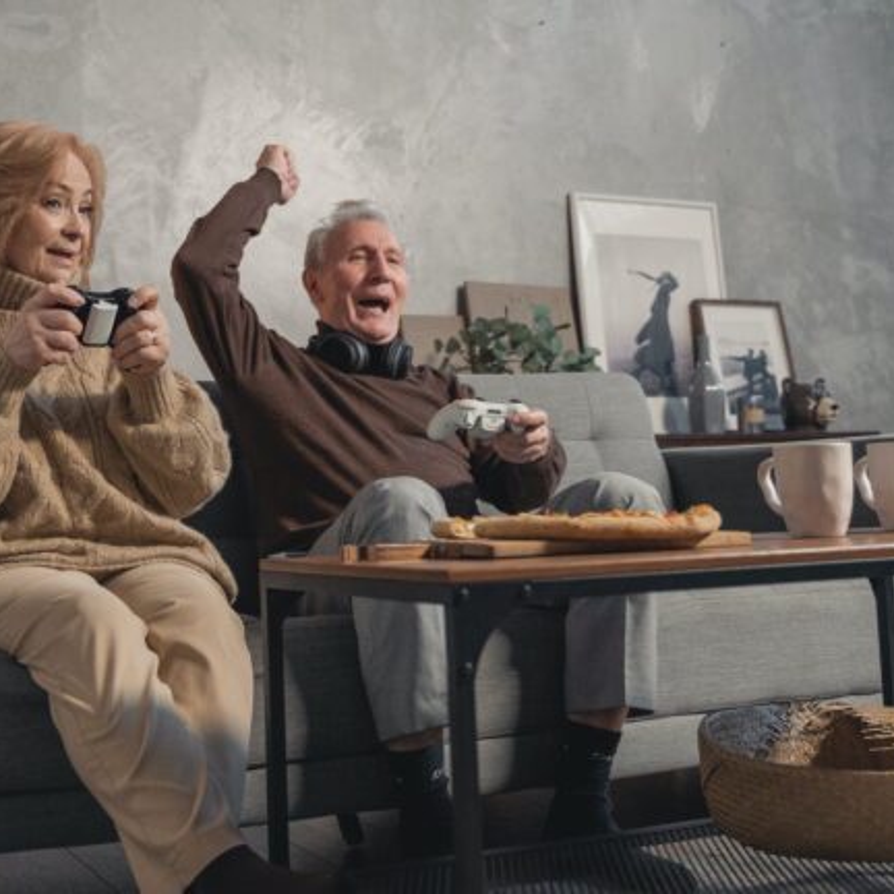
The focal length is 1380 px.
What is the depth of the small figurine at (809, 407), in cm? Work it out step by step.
Endpoints: (781, 405), (839, 405)
Actual span: about 15.5 cm
Apparent span = 839 - 781 = 58 px
Depth = focal length * actual span / apparent span = 1380 * 15.5 / 58 = 368.8 cm
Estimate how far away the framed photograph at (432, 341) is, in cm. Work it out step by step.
Endpoints: (402, 327), (463, 327)
Actual span: about 15.2 cm
Apparent span = 463 - 402 = 61 px
Depth = focal length * actual span / apparent span = 1380 * 15.2 / 61 = 343.9 cm
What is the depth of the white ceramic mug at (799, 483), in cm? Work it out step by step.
Endpoints: (805, 441), (805, 537)
Actual span: about 10.3 cm
Apparent span = 537 - 441 = 96 px
Depth = focal length * actual span / apparent span = 1380 * 10.3 / 96 = 148.1 cm
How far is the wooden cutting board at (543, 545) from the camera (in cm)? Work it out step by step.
Endpoints: (338, 553), (752, 540)
Actual span: about 39.6 cm
Apparent span = sqrt((752 - 338)^2 + (553 - 540)^2) = 414 px
Depth = focal length * actual span / apparent span = 1380 * 39.6 / 414 = 132.0 cm
